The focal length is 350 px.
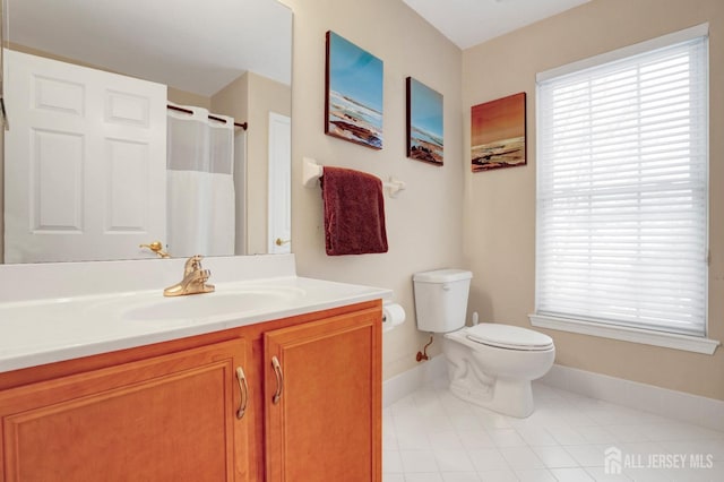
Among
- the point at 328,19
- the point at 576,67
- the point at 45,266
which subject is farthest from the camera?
the point at 576,67

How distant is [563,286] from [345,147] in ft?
5.30

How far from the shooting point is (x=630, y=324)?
199cm

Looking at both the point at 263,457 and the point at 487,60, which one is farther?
the point at 487,60

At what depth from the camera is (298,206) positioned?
1568mm

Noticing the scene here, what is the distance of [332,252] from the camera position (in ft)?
5.06

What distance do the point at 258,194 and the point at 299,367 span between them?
2.58 feet

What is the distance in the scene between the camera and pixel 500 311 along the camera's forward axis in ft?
8.08

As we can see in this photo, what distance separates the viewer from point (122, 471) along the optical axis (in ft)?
2.08

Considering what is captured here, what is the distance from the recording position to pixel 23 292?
0.93 meters

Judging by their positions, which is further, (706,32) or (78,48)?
(706,32)

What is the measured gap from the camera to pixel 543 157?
7.55ft

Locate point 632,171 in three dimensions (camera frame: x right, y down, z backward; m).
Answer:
(1.51, -0.39, -1.98)

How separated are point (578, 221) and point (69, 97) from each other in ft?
8.09

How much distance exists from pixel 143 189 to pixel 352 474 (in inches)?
42.8

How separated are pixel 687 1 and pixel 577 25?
1.63ft

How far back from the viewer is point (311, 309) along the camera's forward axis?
919mm

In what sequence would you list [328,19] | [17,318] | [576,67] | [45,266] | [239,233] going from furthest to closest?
[576,67] > [328,19] > [239,233] > [45,266] > [17,318]

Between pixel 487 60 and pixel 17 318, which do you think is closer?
pixel 17 318

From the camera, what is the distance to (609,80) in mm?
2062

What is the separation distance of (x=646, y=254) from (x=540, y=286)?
1.94ft

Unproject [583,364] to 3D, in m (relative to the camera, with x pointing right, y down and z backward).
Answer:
(1.34, 0.75, -2.15)

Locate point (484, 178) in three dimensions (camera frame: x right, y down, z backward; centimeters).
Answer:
(88, -45, -254)
